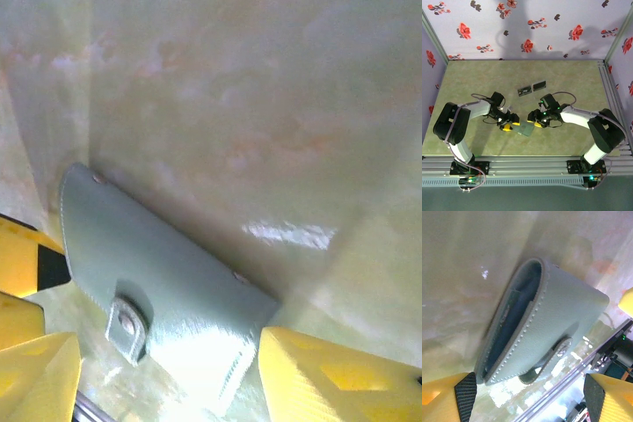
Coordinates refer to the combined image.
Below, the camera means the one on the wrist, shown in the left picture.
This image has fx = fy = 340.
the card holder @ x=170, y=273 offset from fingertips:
0.1 cm to the right, 0.1 cm up and 3.2 cm forward
